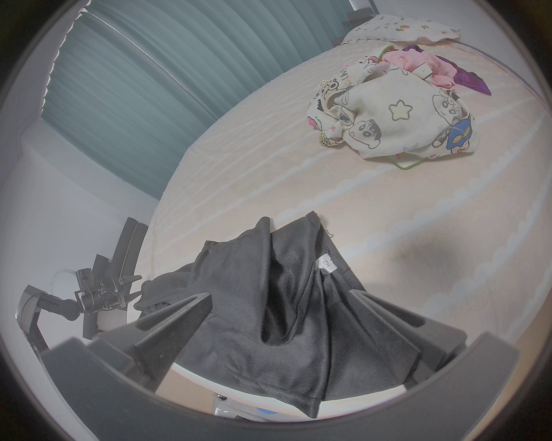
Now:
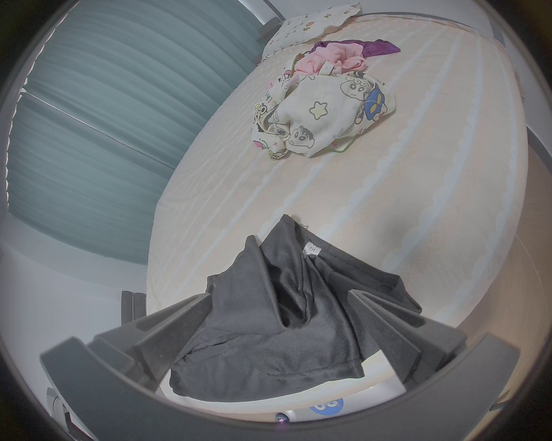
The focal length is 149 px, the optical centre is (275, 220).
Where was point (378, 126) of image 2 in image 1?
[451, 160]
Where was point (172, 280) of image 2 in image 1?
[175, 226]
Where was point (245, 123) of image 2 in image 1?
[304, 96]
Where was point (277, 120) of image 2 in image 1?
[346, 102]
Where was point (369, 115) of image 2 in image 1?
[450, 143]
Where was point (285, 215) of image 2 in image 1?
[313, 213]
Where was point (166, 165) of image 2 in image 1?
[210, 114]
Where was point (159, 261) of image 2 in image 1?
[170, 202]
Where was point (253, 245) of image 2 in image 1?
[264, 228]
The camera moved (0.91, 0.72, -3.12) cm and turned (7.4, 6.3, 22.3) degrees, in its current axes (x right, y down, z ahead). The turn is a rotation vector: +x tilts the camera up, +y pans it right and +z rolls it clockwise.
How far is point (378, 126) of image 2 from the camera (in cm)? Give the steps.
Same point in image 1: (451, 160)
Lens distortion: too large to triangulate
Depth ~ 16.8 cm
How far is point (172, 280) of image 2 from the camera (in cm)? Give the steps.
Same point in image 1: (175, 226)
Lens distortion: too large to triangulate
Depth ~ 41.0 cm
